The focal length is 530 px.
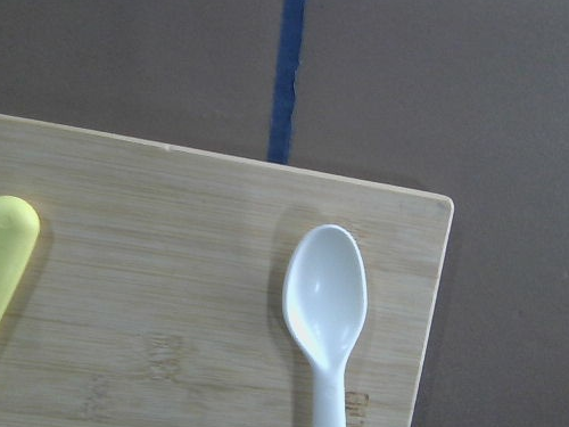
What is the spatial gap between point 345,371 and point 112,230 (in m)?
0.109

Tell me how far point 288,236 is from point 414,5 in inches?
4.43

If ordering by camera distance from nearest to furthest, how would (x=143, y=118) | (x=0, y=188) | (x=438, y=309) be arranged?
1. (x=0, y=188)
2. (x=143, y=118)
3. (x=438, y=309)

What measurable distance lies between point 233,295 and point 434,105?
118 mm

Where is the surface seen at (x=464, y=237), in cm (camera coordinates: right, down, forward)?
(8.0, 1.1, 23.8)

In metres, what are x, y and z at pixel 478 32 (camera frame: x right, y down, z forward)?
(0.084, -0.078, 0.233)

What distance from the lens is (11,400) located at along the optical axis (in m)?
0.196

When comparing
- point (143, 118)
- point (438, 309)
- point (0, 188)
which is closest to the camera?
point (0, 188)

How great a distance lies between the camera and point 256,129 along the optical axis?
0.220 metres

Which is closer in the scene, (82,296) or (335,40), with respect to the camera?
(82,296)

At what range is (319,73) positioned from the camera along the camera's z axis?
0.731ft

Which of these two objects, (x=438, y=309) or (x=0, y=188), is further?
(x=438, y=309)

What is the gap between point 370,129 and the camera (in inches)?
8.97

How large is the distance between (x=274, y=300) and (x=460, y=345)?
0.300 feet

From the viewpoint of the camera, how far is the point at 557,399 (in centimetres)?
25.1

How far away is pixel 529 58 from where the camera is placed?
0.238m

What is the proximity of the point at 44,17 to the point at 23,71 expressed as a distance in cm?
2.3

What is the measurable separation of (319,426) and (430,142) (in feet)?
0.415

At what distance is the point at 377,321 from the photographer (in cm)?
21.9

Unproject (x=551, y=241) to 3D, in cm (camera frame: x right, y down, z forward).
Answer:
(12.1, 1.3, 24.5)

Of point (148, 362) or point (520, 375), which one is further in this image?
point (520, 375)

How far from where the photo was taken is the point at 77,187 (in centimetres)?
19.6

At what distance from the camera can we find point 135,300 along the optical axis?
20.2cm
